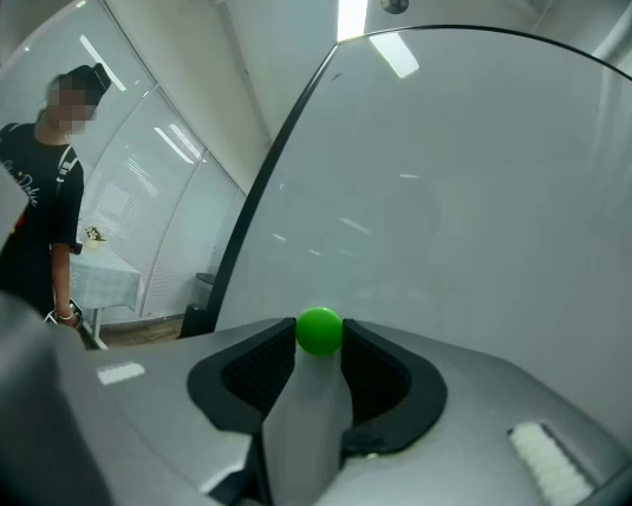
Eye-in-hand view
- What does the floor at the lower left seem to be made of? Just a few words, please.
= Brown wood or wood-look flooring
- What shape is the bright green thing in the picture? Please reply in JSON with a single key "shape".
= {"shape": "round"}
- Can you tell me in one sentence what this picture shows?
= A gripper with black-padded fingers is in front of a pale, glossy surface with a green ball-like shape between its fingertips, while a person in a black T-shirt and dark cap stands off to the left.
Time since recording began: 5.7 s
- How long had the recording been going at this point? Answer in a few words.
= 5.7 seconds
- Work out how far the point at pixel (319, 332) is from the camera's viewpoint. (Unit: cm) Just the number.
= 11
